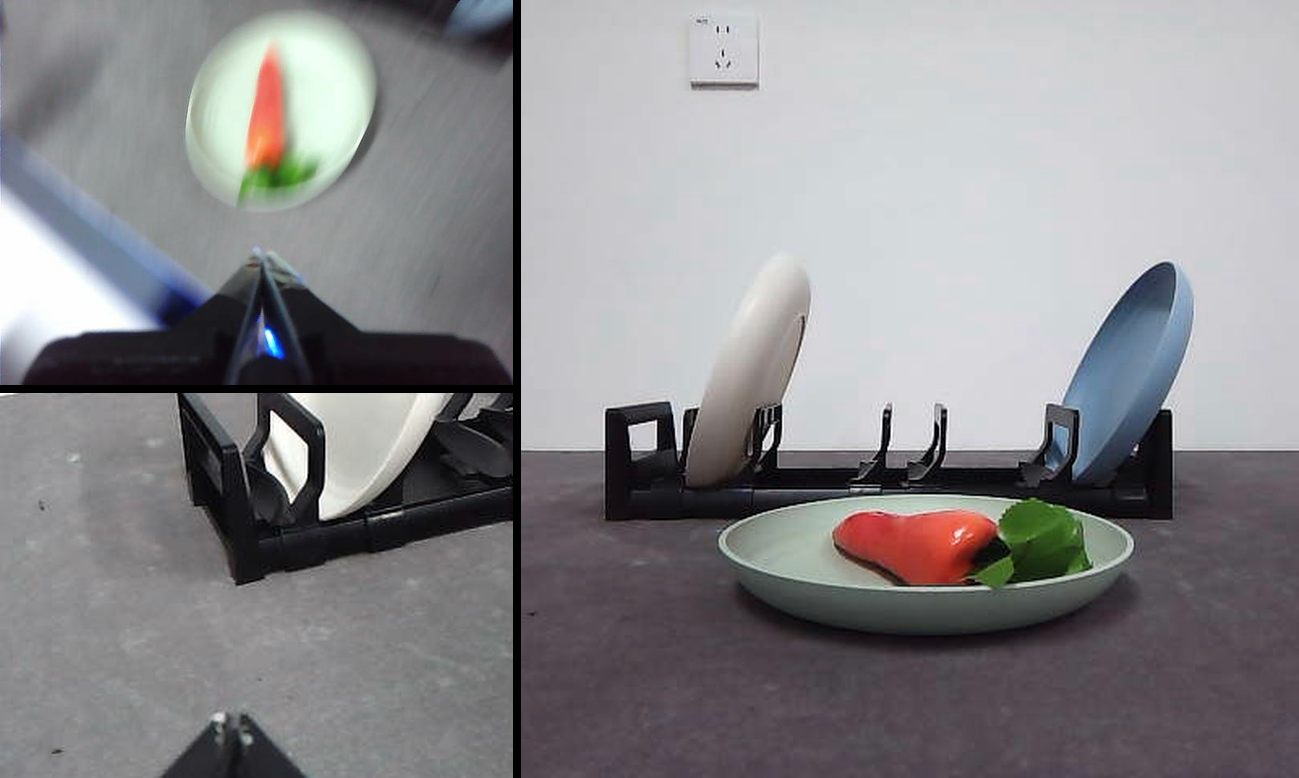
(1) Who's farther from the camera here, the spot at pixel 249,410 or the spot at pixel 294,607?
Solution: the spot at pixel 249,410
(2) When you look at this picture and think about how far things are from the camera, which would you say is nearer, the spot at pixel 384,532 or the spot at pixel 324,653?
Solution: the spot at pixel 324,653
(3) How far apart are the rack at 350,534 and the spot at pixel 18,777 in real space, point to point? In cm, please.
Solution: 21.7 cm
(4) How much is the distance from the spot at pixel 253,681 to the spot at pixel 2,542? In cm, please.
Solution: 21.3 cm
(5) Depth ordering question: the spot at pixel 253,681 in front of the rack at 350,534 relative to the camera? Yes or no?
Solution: yes
